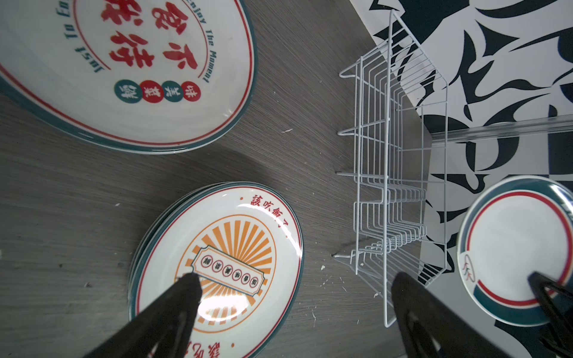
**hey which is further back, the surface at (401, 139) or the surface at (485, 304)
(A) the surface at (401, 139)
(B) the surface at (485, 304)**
A

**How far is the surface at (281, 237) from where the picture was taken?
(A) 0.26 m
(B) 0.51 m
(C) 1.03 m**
A

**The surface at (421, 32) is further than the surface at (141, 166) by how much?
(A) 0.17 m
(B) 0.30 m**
B

